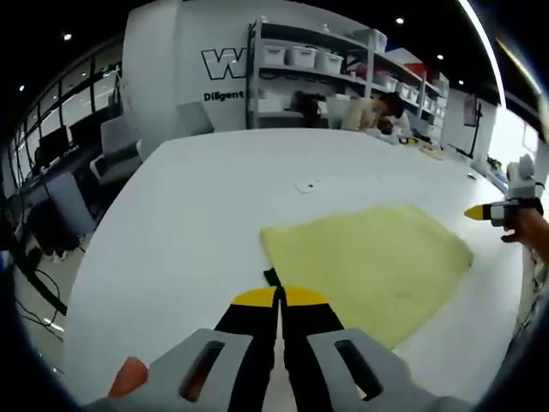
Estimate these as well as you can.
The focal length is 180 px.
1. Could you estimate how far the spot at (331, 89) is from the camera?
~92.8 inches.
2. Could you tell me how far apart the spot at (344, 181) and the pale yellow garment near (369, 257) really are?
~9.3 inches.
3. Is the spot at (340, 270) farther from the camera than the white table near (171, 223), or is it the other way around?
The white table near (171, 223).
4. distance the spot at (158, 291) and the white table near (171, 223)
~5.2 inches.
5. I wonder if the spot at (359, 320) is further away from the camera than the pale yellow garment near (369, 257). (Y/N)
N.
